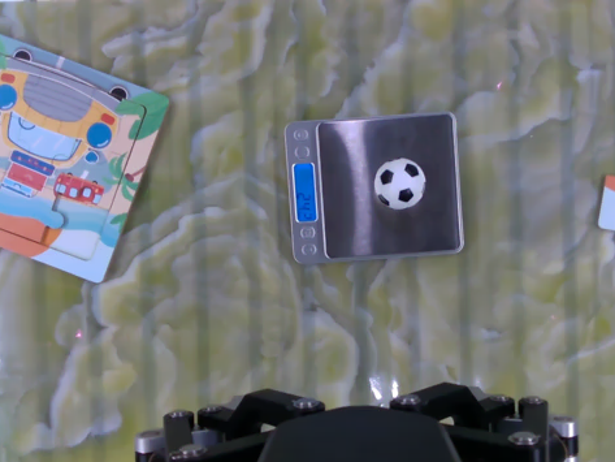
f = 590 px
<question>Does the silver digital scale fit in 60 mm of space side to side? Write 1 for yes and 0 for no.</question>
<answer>0</answer>
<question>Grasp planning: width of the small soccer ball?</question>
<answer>~34 mm</answer>
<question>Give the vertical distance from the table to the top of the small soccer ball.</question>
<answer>~51 mm</answer>
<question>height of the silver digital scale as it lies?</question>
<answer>~50 mm</answer>
